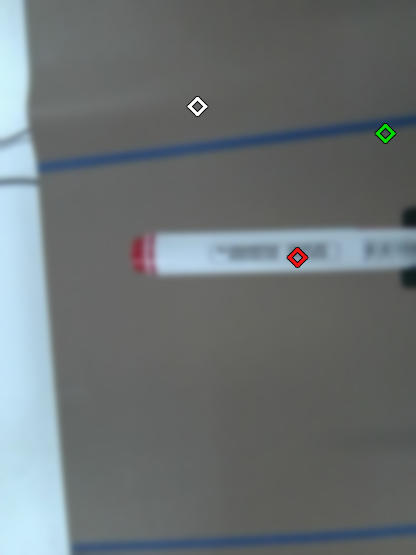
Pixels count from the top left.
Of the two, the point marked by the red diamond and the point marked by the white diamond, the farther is the point marked by the white diamond.
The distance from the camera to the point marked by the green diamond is 41.0 centimetres.
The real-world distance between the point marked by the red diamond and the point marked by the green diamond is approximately 33.0 centimetres.
